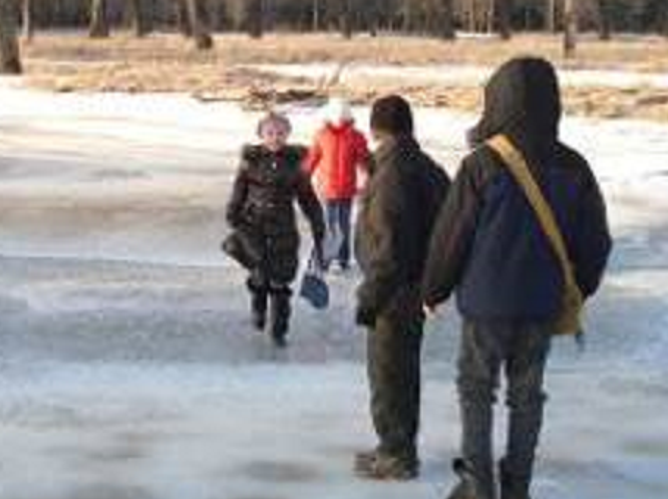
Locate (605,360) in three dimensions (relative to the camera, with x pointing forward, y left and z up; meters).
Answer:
(9.44, -1.68, -0.68)

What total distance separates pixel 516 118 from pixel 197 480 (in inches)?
81.6

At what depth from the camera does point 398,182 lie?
21.4 feet

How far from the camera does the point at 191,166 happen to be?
18.2 metres

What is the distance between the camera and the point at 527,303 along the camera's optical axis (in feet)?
19.1

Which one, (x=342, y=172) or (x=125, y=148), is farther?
(x=125, y=148)

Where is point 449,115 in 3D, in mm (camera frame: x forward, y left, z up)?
(22826, -1762, 2041)

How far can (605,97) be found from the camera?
23233 millimetres

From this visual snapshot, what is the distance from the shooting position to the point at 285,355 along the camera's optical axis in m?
9.30

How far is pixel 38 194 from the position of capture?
1599 cm

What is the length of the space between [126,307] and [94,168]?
304 inches

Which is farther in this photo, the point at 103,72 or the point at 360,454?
the point at 103,72

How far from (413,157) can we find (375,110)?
34 cm

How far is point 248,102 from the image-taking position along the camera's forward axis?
79.4 feet

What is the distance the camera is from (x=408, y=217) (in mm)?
6506

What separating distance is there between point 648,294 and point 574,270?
19.0 ft

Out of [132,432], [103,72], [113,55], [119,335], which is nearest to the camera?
[132,432]

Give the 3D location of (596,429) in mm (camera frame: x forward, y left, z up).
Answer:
(7637, -1314, -898)

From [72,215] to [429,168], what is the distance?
8.68 m

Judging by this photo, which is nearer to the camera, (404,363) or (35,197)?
(404,363)

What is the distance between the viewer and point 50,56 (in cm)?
4083

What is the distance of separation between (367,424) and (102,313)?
3318mm

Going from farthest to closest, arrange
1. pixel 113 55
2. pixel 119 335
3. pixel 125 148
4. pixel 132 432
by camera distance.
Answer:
pixel 113 55, pixel 125 148, pixel 119 335, pixel 132 432
